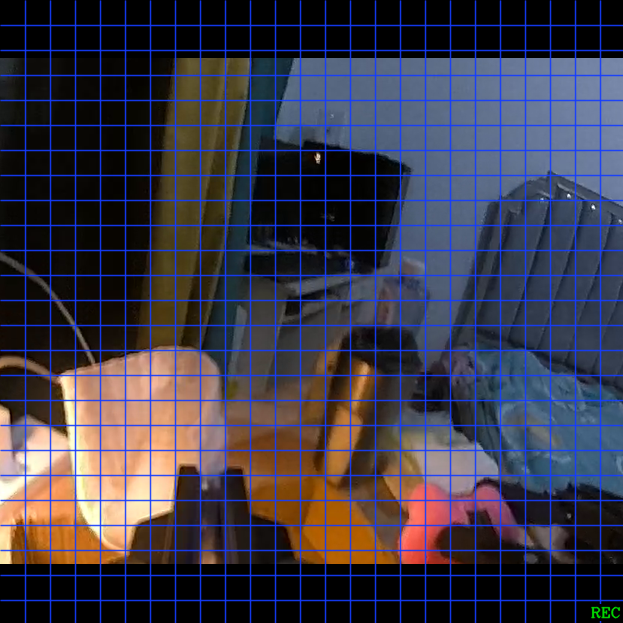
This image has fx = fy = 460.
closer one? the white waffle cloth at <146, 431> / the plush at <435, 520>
the white waffle cloth
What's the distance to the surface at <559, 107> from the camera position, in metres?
roughly 1.813 m
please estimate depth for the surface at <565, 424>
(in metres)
roughly 1.448 m
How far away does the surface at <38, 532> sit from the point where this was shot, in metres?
roughly 0.249 m
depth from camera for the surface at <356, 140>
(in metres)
roughly 2.022 m
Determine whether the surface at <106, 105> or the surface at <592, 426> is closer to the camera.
the surface at <106, 105>
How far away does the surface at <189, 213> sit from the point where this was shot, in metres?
roughly 0.892 m
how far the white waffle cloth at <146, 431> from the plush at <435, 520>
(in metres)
roughly 0.165 m
